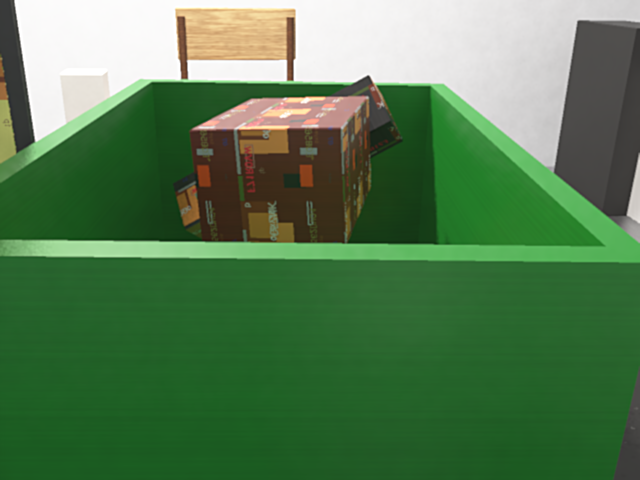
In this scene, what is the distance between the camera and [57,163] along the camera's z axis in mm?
343

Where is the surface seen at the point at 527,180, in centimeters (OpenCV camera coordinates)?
(9.7, -2.8, 30.6)

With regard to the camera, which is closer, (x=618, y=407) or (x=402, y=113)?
(x=618, y=407)

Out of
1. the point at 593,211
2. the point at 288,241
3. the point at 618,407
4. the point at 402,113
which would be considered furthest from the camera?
the point at 402,113

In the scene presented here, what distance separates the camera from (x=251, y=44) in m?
2.340

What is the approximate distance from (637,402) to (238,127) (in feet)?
1.017

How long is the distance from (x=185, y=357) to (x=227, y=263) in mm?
38

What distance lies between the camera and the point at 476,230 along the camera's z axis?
398 mm

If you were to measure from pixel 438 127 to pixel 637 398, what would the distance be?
0.790 feet

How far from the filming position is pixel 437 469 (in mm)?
243

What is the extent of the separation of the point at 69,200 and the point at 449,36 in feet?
10.392

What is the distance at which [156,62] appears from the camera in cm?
306.9

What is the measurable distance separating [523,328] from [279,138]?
0.176m

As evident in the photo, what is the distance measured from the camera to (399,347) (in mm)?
223

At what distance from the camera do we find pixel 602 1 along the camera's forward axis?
10.951ft

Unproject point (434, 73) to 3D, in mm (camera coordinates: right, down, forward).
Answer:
(580, -843, 3323)

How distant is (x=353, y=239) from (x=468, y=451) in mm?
373

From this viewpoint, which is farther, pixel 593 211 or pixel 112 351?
pixel 593 211

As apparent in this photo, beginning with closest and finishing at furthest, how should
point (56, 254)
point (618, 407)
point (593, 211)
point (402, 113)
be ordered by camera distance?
point (56, 254) < point (618, 407) < point (593, 211) < point (402, 113)

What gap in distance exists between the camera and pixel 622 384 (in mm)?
230

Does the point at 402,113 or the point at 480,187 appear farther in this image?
the point at 402,113

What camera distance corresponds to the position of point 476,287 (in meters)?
0.215

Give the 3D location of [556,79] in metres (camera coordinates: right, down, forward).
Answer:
(1.243, -0.844, 3.451)
